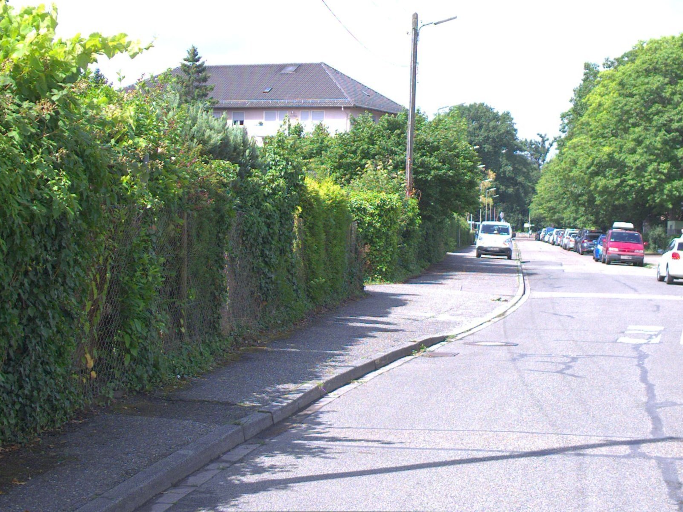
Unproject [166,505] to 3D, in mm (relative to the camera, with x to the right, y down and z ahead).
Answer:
(-989, 1405, 8270)

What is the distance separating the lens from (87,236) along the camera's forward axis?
9359 mm

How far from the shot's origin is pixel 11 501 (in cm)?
765

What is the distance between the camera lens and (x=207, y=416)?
11478 millimetres

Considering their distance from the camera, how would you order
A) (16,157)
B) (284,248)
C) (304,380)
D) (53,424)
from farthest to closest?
(284,248)
(304,380)
(53,424)
(16,157)

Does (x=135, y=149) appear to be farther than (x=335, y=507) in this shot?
Yes

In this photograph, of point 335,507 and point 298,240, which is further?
point 298,240

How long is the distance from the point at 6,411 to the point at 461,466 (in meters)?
3.05

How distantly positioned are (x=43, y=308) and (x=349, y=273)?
18.0m

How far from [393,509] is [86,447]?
2.21 meters

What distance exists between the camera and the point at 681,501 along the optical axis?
8811 mm

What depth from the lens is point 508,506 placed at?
27.8 ft

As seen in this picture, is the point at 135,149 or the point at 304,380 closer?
the point at 135,149

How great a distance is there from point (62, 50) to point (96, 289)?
1.83 meters

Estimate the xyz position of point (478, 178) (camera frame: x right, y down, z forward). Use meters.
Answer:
(4.49, -2.52, 47.98)

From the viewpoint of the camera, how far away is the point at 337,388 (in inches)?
543

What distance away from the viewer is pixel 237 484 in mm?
9069

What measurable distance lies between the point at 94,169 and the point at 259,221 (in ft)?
25.0

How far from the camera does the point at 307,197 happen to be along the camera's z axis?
816 inches

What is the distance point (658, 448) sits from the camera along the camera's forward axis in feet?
35.5

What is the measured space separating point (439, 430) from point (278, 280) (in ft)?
23.9

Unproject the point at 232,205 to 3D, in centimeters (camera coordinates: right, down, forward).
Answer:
(-113, -53, 1523)

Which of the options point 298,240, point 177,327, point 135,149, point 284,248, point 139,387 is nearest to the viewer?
point 135,149
